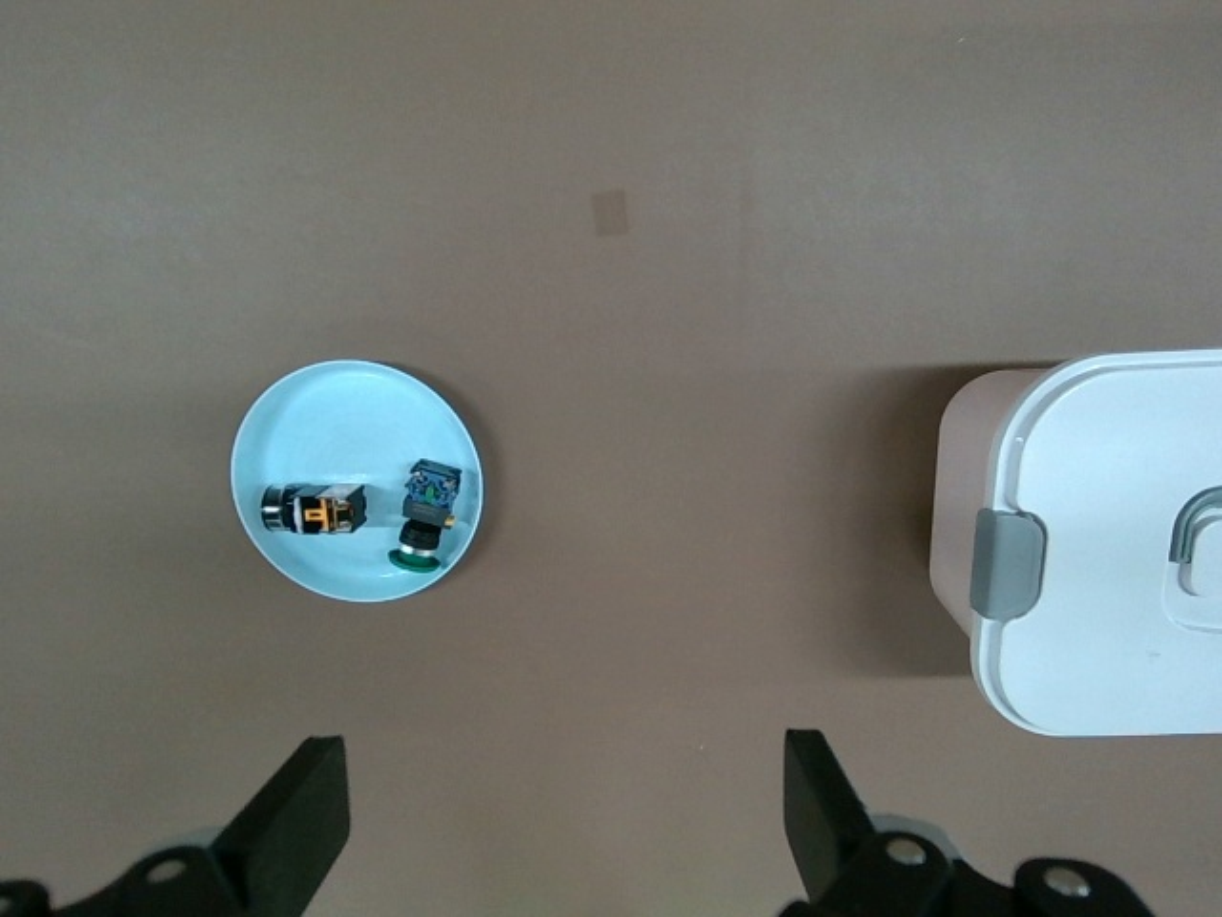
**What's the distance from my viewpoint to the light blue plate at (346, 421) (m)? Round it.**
0.55 meters.

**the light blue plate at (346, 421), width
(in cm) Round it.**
18 centimeters.

